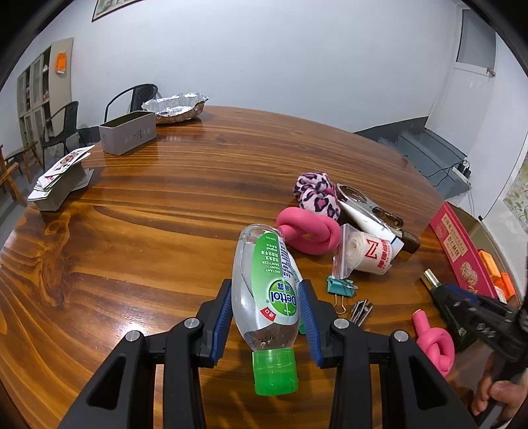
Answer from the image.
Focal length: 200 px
### Do you know how wide the sanitizer bottle at (263,289) is?
(a) 7.2cm (b) 4.7cm (c) 3.1cm
c

### Please tell me the depth of the foil-covered dish at (191,108) as seen from the camera.
(a) 70.3cm (b) 40.3cm (c) 122.4cm (d) 23.1cm
b

### Distance from the sanitizer bottle at (263,289) to the foil-covered dish at (191,108)?
(a) 29.8cm (b) 48.7cm (c) 79.7cm (d) 18.2cm
b

